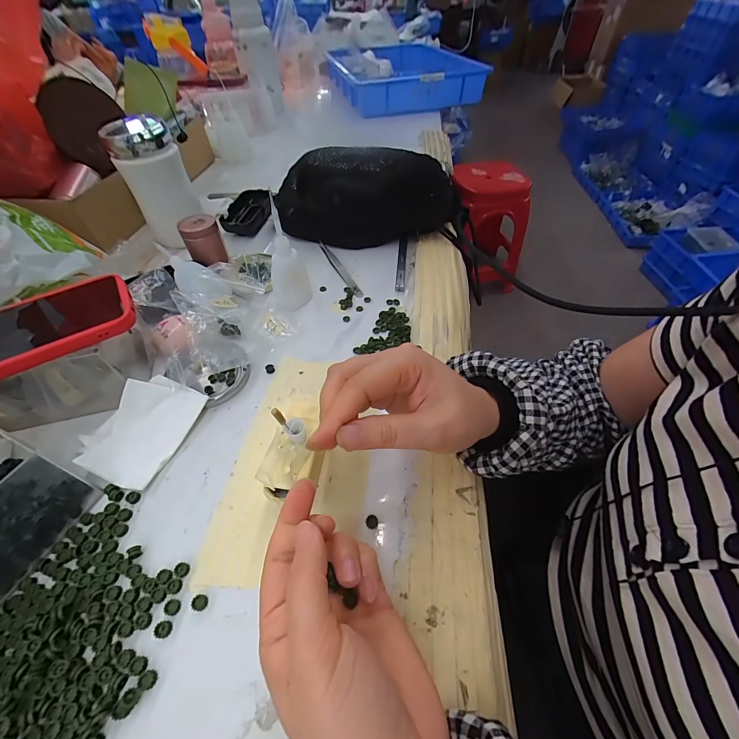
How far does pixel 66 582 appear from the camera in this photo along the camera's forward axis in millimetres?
216

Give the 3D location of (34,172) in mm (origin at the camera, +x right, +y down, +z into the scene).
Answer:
(-412, -242, 404)

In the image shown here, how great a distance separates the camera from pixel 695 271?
1.068 meters

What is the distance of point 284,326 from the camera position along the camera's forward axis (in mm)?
362

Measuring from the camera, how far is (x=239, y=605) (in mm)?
211

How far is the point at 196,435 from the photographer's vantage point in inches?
11.22

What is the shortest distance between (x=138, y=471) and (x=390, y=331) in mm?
260

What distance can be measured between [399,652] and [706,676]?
14.7 cm

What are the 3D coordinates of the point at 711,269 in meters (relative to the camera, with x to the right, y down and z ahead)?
(1.064, -0.311, 1.023)

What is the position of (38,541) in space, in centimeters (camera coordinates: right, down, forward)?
(-23.5, 12.2, 23.3)

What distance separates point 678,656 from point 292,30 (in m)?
1.770

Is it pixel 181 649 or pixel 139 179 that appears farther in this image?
pixel 139 179

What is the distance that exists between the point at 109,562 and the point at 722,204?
2630mm

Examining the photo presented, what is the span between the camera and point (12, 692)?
0.592ft

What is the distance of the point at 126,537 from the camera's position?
0.235 m

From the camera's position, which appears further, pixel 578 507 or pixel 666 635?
pixel 578 507

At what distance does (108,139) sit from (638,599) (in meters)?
0.636

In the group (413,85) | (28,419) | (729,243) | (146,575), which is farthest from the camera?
(729,243)

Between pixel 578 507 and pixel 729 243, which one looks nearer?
pixel 578 507

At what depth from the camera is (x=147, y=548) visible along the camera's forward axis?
23.1 cm

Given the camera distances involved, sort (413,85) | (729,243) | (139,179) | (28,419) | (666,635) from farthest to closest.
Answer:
(729,243) > (413,85) > (139,179) > (28,419) > (666,635)

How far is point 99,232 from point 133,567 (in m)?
0.451

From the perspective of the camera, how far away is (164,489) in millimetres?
258
